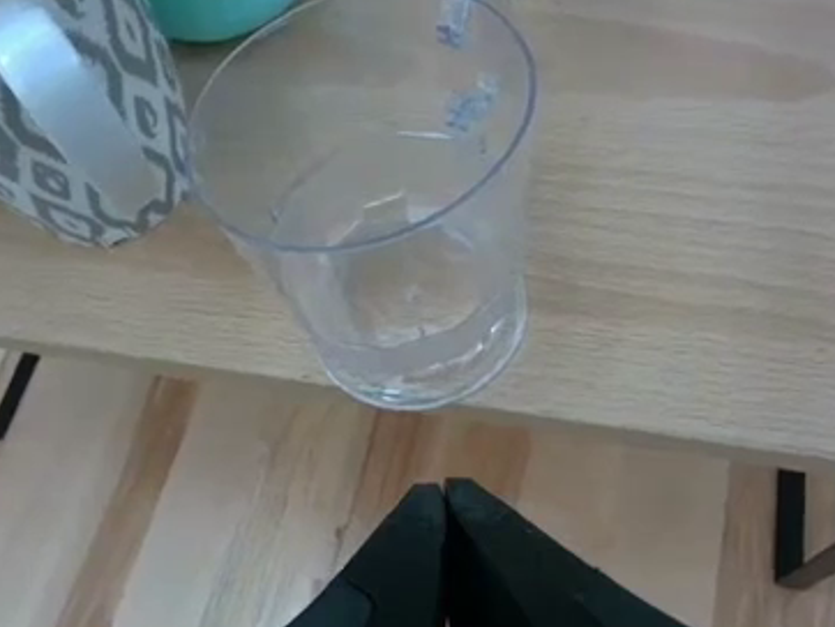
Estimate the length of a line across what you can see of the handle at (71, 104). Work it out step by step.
Actual size ≈ 1.7 cm
Edge pixels: (42, 128), (99, 82)
Size in the image = √((99 − 42)² + (128 − 82)²) = 73 px
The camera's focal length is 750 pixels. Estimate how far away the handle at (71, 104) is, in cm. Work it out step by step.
Depth = focal length × actual size ÷ size in the image = 750 × 1.7 ÷ 73 = 17.5 cm
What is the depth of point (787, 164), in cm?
22.4
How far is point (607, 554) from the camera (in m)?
0.327
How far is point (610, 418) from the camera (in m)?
0.203
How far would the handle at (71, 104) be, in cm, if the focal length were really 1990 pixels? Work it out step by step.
Depth = focal length × actual size ÷ size in the image = 1990 × 1.7 ÷ 73 = 46.3 cm
